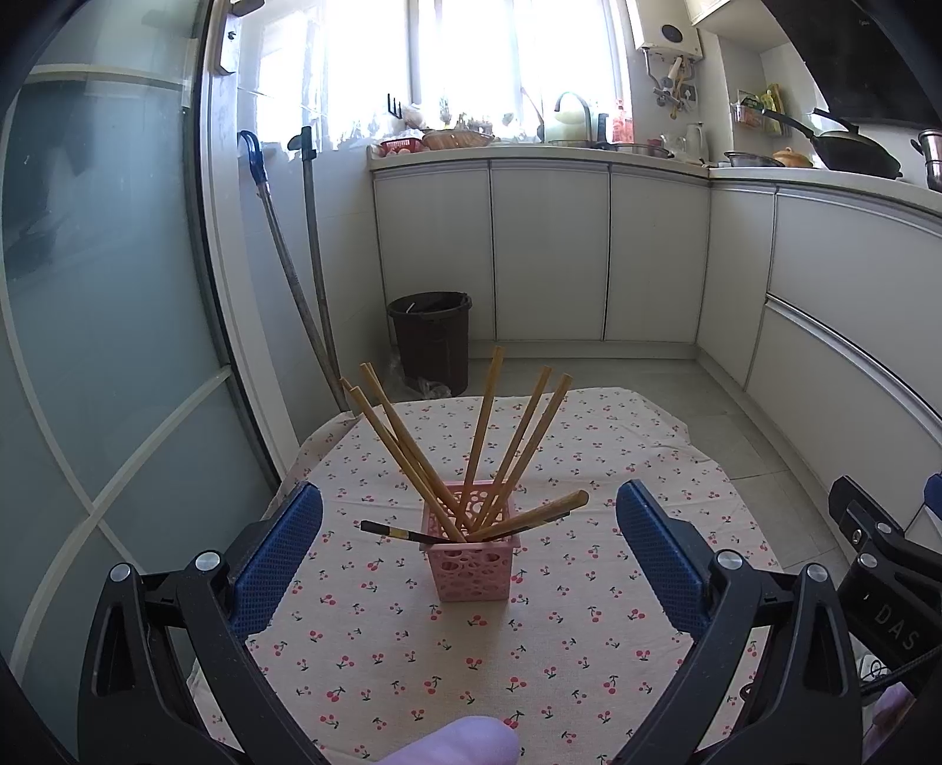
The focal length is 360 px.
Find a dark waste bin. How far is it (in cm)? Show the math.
Position in the image: (431, 342)
Opposite edges: (396, 340), (468, 343)
Apparent size = sqrt((468 - 396)^2 + (343 - 340)^2) = 72 px
Real size ≈ 21.8 cm
Depth = focal length * real size / apparent size = 360 * 21.8 / 72 = 109.0 cm
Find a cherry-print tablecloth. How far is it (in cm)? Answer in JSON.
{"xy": [530, 648], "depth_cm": 25.4}
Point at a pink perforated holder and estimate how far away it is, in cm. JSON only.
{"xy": [473, 554], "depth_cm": 26.2}
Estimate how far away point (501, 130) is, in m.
1.423
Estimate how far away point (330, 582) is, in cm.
32.0
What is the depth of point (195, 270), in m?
0.311
